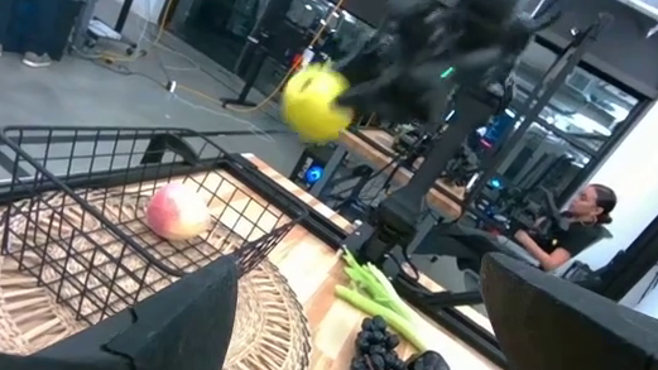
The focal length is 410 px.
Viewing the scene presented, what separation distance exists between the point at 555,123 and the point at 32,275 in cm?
500.9

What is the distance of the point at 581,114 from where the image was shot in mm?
4430

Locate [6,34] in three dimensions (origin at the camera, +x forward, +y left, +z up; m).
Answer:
(2.631, 2.089, 0.974)

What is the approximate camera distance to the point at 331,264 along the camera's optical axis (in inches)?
29.61

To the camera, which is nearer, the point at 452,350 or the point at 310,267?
the point at 452,350

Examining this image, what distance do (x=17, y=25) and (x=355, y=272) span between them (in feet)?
10.13

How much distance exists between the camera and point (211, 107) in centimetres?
402.0

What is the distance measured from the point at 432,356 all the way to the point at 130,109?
2981mm

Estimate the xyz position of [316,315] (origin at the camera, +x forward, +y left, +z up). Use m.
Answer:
(0.587, 0.019, -0.189)

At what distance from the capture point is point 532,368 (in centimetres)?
8.2

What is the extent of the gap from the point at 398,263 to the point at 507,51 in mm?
478

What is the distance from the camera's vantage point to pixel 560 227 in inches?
92.68

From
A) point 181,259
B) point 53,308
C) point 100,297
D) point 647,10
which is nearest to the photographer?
point 53,308

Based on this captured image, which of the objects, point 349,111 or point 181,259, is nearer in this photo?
point 349,111

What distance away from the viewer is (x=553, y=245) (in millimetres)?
2353

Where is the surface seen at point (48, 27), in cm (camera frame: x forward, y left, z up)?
(281.5, 194.1, 109.2)

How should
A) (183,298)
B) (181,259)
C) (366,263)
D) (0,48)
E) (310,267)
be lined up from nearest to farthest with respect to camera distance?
(183,298) → (181,259) → (310,267) → (366,263) → (0,48)

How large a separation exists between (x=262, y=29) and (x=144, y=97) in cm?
182.6

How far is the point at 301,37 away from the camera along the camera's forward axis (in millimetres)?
4536

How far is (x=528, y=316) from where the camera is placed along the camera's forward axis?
0.273 feet

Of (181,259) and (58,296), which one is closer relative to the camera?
(58,296)

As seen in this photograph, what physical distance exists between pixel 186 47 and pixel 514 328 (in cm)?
532.2

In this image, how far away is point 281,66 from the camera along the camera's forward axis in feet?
15.22
